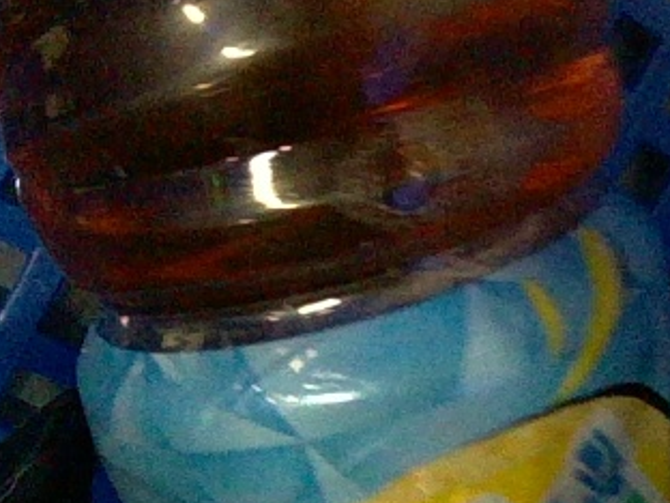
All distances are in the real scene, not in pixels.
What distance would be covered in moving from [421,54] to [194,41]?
0.67 inches

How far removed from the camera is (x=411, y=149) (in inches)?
2.56

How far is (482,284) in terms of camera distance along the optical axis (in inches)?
2.69

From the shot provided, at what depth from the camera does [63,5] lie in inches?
2.73

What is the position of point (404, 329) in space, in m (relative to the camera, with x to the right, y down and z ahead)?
(0.006, 0.006, 0.068)

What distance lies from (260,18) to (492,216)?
2.4cm

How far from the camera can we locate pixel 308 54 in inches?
2.47

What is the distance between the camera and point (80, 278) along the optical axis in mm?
77

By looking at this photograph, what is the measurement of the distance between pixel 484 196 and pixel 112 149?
2.9 centimetres

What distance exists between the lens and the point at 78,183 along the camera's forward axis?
0.071 metres

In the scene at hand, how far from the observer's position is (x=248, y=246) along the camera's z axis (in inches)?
2.62

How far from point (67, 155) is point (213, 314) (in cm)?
1.8

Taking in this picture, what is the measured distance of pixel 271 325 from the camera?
7.0 centimetres

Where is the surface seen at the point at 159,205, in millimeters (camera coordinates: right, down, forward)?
(-14, -4, 68)

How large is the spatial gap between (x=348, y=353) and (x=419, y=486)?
1.2 centimetres

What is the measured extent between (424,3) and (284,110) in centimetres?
1.3

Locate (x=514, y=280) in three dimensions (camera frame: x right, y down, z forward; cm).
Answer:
(1.5, 0.2, 6.9)

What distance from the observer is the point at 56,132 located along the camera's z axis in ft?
0.231
